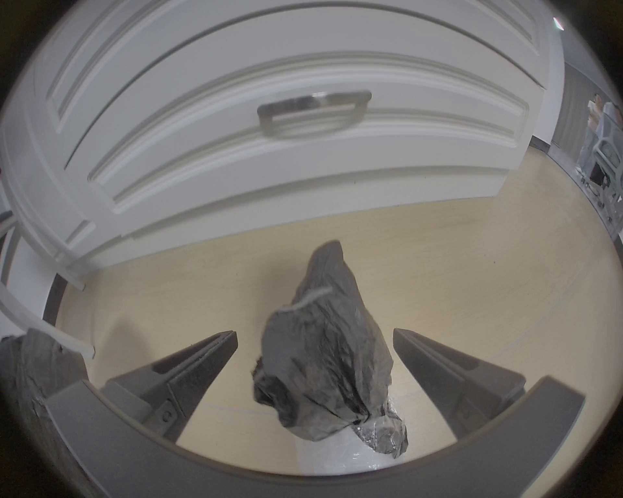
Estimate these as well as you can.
> Estimate the camera's range to pixel x=387, y=336.
Options: 0.306 meters | 0.161 meters
0.161 meters
> In this picture, how far from the camera is pixel x=283, y=144?
Options: 0.077 meters | 0.163 meters
0.163 meters
> Figure out whether pixel x=179, y=126 or pixel x=407, y=334 is nearer the camera.
Options: pixel x=407, y=334 | pixel x=179, y=126
pixel x=407, y=334
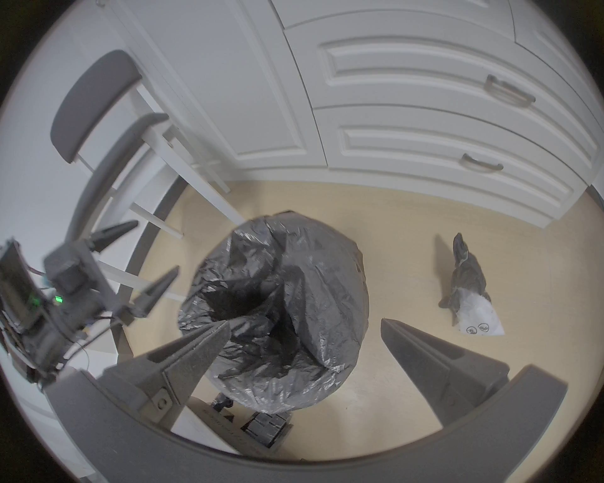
> Estimate the camera's range to pixel x=421, y=156.
Options: 0.153 meters | 0.306 meters | 0.216 meters
0.306 meters
> In this picture, how far from the camera is pixel x=417, y=208?
Options: 0.610 meters | 0.401 meters
0.401 meters
> Figure out whether pixel x=418, y=211 or pixel x=212, y=305 is nearer the camera.
Options: pixel x=418, y=211 | pixel x=212, y=305
pixel x=212, y=305
